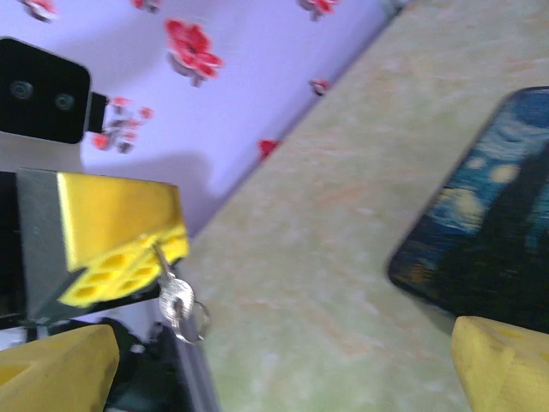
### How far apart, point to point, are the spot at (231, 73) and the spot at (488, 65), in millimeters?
Roughly 431mm.

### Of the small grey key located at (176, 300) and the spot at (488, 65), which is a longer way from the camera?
The spot at (488, 65), it's more distant.

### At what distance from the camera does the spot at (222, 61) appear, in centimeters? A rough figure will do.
Around 63cm.

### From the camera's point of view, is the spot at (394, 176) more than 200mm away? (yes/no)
yes

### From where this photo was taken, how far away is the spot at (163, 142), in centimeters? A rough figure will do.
Somewhere near 64cm.

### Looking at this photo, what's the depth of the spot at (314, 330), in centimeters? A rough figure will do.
Roughly 34cm.

